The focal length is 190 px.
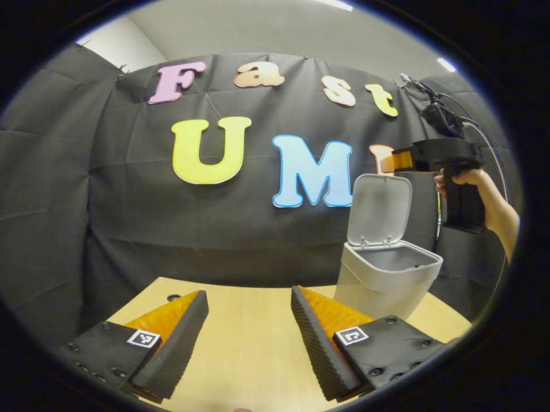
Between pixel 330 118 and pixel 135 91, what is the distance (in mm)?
1117

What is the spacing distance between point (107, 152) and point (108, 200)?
313 millimetres

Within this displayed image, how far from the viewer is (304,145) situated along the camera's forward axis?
742mm

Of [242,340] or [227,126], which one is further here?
[227,126]

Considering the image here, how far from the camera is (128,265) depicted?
0.677 meters

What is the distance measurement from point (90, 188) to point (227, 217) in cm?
86.2

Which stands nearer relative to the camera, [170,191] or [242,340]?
[242,340]

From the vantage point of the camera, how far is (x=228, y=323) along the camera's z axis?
1.513 ft

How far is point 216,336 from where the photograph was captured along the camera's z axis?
15.11 inches

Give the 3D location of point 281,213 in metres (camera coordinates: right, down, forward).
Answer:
(0.025, 0.032, 0.734)

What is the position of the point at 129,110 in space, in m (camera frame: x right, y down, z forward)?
(-0.773, -0.641, 0.654)

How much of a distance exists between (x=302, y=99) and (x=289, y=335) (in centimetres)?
106.1

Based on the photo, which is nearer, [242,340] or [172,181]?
[242,340]

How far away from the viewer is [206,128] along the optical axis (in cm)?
69.6

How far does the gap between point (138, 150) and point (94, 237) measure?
636mm

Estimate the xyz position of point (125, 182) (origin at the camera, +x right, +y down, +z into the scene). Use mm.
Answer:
(-714, -145, 669)

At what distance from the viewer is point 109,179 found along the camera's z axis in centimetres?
65.6

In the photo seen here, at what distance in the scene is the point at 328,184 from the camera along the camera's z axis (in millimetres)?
756

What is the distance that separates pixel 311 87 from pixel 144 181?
0.970m

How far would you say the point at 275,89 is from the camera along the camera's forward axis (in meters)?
0.728

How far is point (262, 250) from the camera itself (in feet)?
2.402
